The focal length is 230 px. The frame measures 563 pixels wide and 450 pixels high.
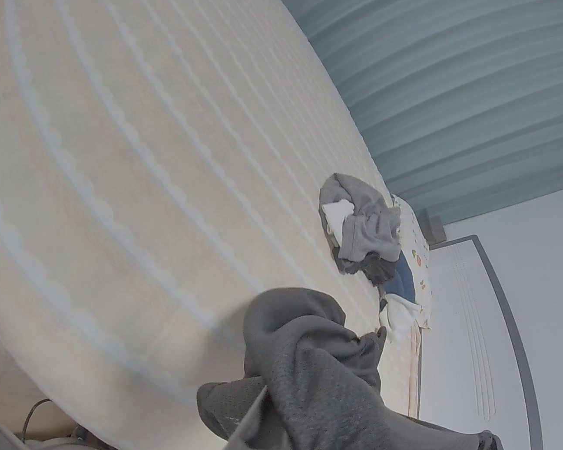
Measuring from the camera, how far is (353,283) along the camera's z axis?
510 mm

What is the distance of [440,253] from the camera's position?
121.8 cm

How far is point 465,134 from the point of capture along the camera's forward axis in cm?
116.8

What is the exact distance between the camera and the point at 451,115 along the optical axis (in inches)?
45.75

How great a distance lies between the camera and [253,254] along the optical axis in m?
0.301

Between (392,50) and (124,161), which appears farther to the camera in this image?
(392,50)

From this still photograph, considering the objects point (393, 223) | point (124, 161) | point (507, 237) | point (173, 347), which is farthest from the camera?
point (507, 237)

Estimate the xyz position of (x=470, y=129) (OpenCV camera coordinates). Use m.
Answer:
(1.228, -0.672, 1.140)

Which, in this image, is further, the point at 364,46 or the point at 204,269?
the point at 364,46

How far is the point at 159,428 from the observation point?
13.9 cm

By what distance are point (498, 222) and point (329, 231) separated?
5.019ft

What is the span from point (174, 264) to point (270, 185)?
0.699ft

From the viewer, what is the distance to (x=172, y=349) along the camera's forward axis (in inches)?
7.12

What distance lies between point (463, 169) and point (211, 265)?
1760 mm

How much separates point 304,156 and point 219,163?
261 millimetres

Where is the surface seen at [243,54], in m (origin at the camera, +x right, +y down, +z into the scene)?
(-0.093, -0.392, 0.451)

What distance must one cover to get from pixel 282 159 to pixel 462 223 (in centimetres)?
165.6

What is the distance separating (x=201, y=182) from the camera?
0.891ft

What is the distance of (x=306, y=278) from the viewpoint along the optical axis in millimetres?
375

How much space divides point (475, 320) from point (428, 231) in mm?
802

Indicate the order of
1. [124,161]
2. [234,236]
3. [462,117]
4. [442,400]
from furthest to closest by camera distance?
[462,117], [442,400], [234,236], [124,161]

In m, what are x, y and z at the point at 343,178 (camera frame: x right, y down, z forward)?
(0.153, -0.118, 0.544)

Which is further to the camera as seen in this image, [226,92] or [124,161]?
[226,92]
